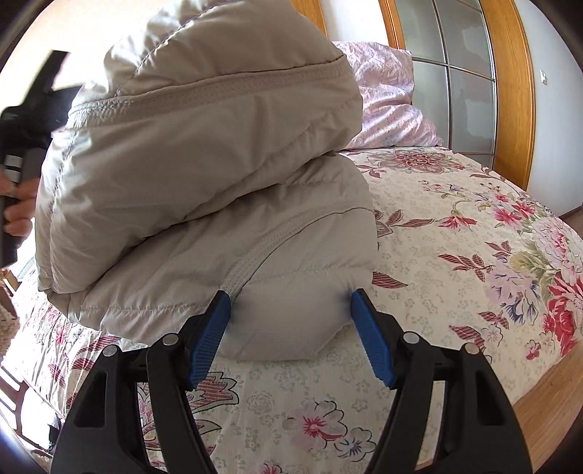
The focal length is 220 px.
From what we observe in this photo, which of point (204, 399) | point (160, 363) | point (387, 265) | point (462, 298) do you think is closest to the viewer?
point (160, 363)

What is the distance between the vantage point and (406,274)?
0.15 metres

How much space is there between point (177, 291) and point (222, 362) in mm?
49

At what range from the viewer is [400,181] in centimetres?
29.1

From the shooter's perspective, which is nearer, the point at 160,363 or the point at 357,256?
the point at 160,363

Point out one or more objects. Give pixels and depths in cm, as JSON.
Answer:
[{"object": "flowered bed", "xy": [455, 234], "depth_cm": 17.4}]

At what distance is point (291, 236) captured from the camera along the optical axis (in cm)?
12.0

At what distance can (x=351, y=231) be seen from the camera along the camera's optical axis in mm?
125

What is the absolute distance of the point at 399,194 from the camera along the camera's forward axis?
0.26 meters

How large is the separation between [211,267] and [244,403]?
7.6 centimetres

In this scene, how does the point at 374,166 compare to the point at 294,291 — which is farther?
the point at 374,166

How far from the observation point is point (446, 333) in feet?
0.33

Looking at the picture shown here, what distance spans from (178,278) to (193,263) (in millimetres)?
13

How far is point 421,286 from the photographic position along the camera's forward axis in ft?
0.45

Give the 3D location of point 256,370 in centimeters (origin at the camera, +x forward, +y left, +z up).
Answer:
(10.7, 1.9, -7.2)

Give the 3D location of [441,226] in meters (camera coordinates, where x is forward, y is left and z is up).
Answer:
(0.188, -0.151, 0.011)

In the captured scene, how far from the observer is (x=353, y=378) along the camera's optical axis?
9.4cm

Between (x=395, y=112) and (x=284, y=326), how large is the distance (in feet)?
1.66
